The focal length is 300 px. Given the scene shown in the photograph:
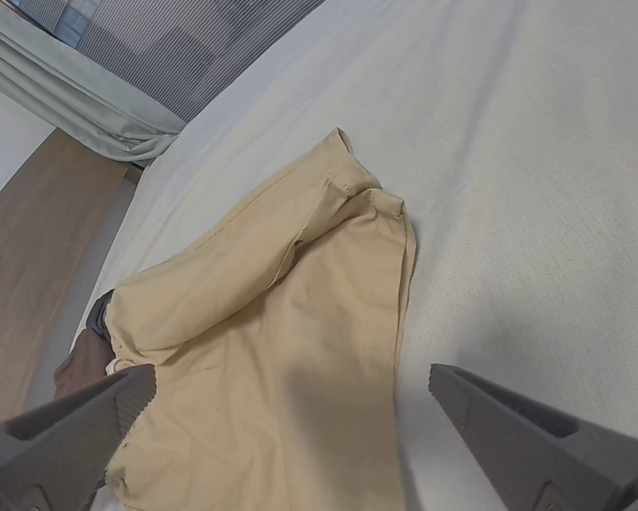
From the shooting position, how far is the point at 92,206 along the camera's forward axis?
0.975m

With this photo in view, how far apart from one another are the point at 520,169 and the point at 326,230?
0.135 m

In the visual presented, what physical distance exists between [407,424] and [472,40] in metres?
0.338

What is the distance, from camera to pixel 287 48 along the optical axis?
0.683 m

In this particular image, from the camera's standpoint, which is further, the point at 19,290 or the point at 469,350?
the point at 19,290

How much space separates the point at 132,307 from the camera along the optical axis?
0.372 m

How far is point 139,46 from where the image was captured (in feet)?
2.954

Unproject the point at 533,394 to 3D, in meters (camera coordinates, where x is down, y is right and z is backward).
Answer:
(0.068, 0.103, -0.120)

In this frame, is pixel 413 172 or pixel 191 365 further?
pixel 191 365

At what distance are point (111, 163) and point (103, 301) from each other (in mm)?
886

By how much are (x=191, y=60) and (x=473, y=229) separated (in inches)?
51.35

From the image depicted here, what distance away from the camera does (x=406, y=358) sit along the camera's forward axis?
0.561 ft

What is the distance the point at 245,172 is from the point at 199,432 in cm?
35.8

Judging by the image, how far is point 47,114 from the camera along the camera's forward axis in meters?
0.846

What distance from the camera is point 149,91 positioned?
3.508ft

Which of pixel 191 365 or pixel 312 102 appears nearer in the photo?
pixel 191 365

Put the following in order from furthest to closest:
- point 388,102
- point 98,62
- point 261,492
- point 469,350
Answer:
point 98,62
point 388,102
point 261,492
point 469,350

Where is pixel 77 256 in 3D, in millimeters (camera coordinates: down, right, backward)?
(27, -869, -873)

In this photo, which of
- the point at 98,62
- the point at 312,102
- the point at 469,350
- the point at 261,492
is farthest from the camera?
the point at 98,62

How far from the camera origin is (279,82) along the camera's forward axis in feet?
1.825

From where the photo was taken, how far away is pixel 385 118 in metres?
0.277

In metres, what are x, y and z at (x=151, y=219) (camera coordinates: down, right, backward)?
(-0.087, -0.440, -0.701)

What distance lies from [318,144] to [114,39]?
1228 millimetres
